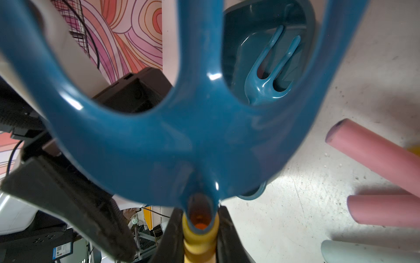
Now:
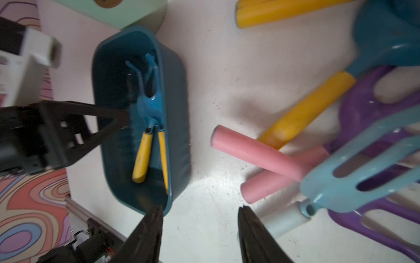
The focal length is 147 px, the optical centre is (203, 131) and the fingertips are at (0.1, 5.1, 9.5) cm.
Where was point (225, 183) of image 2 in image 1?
[321, 186]
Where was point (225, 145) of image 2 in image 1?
[352, 146]
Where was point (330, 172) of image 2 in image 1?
out of view
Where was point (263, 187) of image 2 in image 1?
[392, 214]
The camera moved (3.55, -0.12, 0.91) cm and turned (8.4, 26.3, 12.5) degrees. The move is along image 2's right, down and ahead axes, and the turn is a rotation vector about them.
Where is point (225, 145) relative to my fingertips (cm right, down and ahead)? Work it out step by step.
Same point in image 1: (352, 146)
Lens distortion: small
With the camera's turn undone = (352, 146) rotated by (-8.4, -26.3, -12.5) degrees = (257, 143)
Shift in x = 257 − 225 = 32 px
Pixels from centre = 257 − 203 = 54 px
Depth = (focal length × move right − pixels from centre × move ahead) ÷ shift = (147 × 3.55 − 54 × 0.91) ÷ 32 = (521.85 − 49.14) ÷ 32 = 472.71 ÷ 32 = 14.8 cm
Right of the camera = (x − centre x) × depth ÷ focal length = (225 − 203) × 14.8 ÷ 147 = 2.2 cm
Down from the camera = (y − centre y) × depth ÷ focal length = (145 − 131) × 14.8 ÷ 147 = 1.4 cm
From the fingertips = (right, down, depth) − fingertips = (2.2, 1.4, 14.8) − (0.1, 5.1, 9.5) = (2.1, -3.7, 5.3) cm
If I closed now, would that point be between the fingertips? no
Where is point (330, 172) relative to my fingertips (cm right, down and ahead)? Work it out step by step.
Same point in image 1: out of view, so can't triangulate
Estimated depth ≈ 11.8 cm
Right of the camera ≈ 10.2 cm
Down from the camera ≈ 3.1 cm
From the fingertips = (right, down, depth) − fingertips = (10.2, 3.1, 11.8) − (0.1, 5.1, 9.5) = (10.1, -2.0, 2.3) cm
If I closed now, would that point be between the fingertips? no
